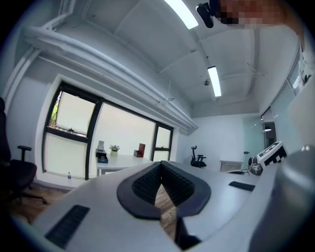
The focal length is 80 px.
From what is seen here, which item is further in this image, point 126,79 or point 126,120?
point 126,120

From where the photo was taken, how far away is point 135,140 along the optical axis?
196.6 centimetres

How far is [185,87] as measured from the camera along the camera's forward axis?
2719 mm

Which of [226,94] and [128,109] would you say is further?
[226,94]

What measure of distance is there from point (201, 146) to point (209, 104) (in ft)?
6.606

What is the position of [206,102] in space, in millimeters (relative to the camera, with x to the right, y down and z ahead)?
(2376, -1158, 3288)

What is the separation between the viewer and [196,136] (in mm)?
3213

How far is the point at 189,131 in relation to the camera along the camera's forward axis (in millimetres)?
3525

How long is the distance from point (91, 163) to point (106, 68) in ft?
5.638

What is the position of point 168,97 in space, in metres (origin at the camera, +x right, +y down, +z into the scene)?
(0.359, -0.893, 2.318)

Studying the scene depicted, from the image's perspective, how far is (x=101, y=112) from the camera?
4.588 ft

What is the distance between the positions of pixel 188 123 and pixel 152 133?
4.913 ft

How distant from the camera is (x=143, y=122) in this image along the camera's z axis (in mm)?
2166

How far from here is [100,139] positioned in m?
1.372

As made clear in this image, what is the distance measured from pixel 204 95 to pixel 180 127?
1.805 metres

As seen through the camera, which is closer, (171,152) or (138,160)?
(138,160)

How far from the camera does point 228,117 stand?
245.4 cm
